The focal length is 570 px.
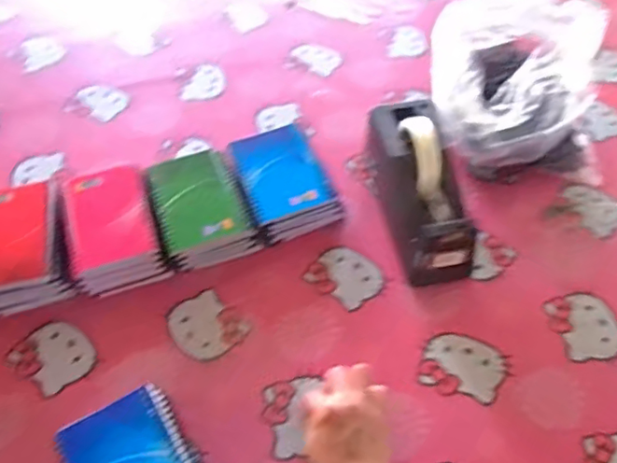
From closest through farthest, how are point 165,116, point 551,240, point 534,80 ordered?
point 534,80
point 551,240
point 165,116

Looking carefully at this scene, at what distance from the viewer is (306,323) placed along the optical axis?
24.12 inches

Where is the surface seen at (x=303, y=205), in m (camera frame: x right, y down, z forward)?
(-0.005, -0.029, 0.654)

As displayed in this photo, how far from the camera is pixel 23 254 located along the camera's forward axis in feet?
2.05

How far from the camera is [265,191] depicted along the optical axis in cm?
66.9

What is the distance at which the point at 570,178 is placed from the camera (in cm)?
73.3

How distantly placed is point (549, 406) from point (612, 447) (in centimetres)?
6.5

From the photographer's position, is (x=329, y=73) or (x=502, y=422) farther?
(x=329, y=73)

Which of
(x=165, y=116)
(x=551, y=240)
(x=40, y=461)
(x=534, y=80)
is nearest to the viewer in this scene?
(x=40, y=461)

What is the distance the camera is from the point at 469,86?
2.195 feet

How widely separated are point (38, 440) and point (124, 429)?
0.12 metres

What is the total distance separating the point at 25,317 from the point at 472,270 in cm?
49.5

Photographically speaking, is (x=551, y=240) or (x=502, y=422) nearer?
(x=502, y=422)

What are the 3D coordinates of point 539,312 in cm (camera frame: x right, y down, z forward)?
(25.2, 8.8, 61.8)

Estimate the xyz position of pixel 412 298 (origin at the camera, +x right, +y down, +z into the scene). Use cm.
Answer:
(11.6, 7.5, 63.5)

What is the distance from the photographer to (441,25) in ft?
2.25

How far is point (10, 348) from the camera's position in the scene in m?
0.60

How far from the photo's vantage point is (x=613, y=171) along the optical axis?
736 mm

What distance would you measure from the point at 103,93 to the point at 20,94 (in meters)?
0.12

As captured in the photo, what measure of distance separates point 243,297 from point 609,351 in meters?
0.39

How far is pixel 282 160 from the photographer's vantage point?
69.2 cm

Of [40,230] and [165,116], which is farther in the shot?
[165,116]

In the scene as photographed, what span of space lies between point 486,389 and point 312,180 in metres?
0.30
